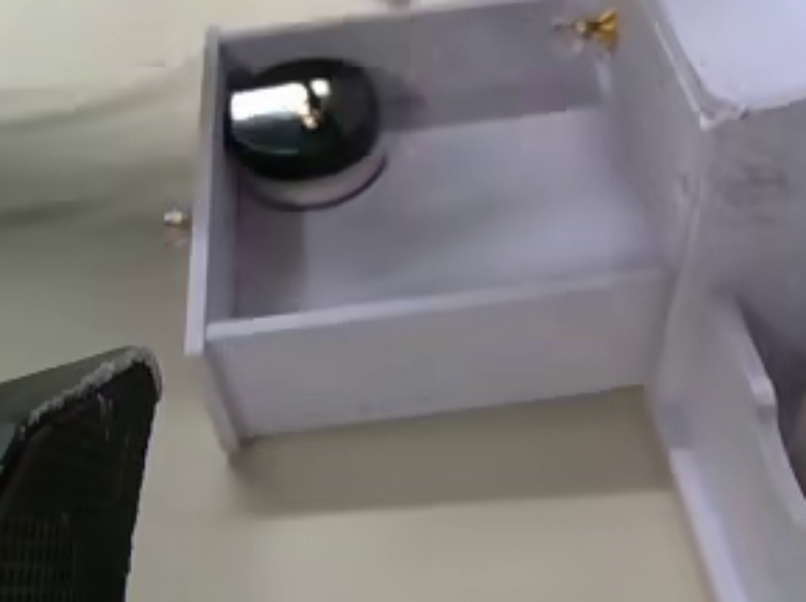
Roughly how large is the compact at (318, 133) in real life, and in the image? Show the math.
Physical span ~ 5.1 cm
Edges: (227, 133), (380, 133)
Apparent span = 380 - 227 = 153 px
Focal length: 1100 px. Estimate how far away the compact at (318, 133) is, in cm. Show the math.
Distance = focal length * physical span / apparent span = 1100 * 5.1 / 153 = 36.7 cm
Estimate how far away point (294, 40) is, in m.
0.386
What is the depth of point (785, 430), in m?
0.297
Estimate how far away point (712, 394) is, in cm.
28.4
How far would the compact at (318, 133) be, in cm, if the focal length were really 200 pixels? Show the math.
Distance = focal length * physical span / apparent span = 200 * 5.1 / 153 = 6.7 cm
